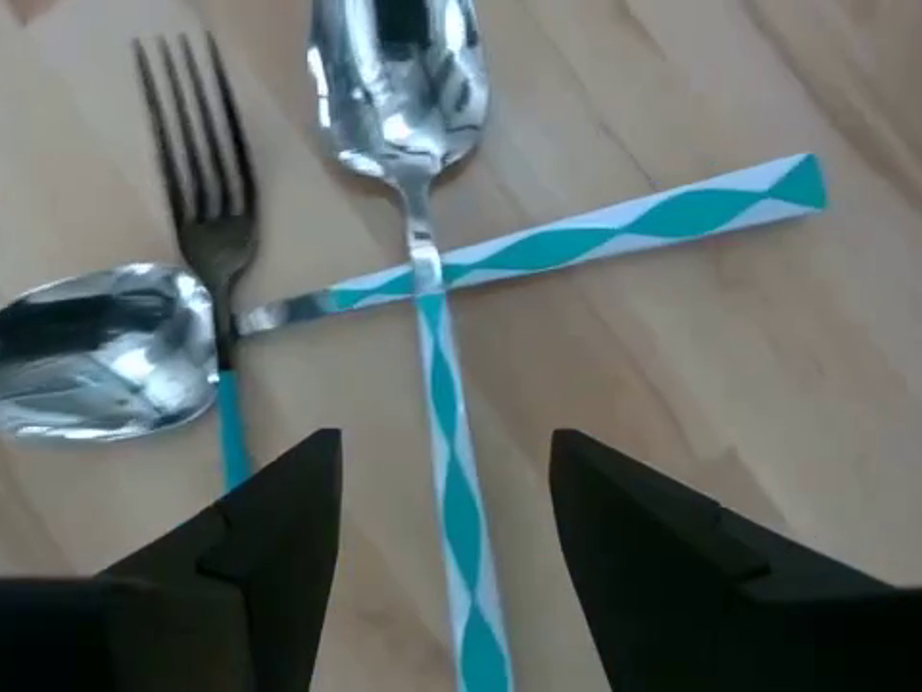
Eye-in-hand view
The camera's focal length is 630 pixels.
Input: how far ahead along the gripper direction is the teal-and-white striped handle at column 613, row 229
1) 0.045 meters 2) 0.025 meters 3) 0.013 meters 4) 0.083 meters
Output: 1
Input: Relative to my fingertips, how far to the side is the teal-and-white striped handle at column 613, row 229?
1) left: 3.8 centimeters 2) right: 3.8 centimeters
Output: 2
